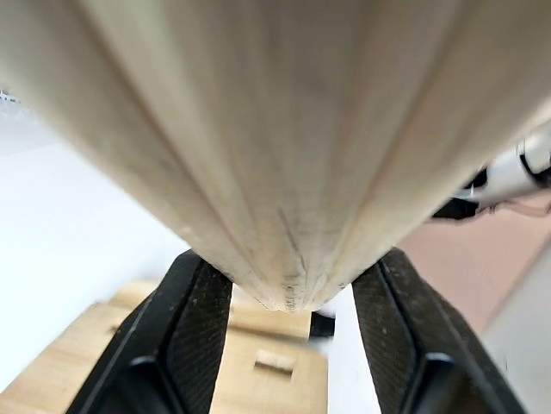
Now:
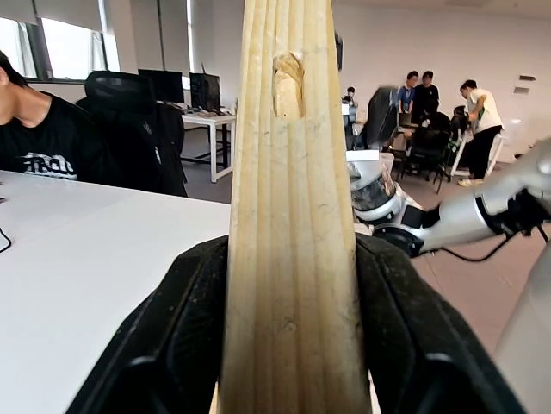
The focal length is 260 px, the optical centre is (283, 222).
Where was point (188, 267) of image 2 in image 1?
on the gripper
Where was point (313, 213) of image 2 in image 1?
moved
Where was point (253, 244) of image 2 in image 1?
moved
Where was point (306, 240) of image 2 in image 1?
moved
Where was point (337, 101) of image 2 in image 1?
moved
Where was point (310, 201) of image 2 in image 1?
moved
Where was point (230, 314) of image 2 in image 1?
moved
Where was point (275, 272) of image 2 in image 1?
moved
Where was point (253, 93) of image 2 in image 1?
moved
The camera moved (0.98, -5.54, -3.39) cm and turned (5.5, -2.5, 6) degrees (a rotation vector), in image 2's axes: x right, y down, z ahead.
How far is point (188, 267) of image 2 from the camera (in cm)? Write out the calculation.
Same point in image 1: it moves with the camera, so can't triangulate
Depth by eye ≈ 7.0 cm
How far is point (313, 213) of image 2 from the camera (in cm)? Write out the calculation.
Same point in image 1: it moved, so can't triangulate
Depth by eye ≈ 8.3 cm
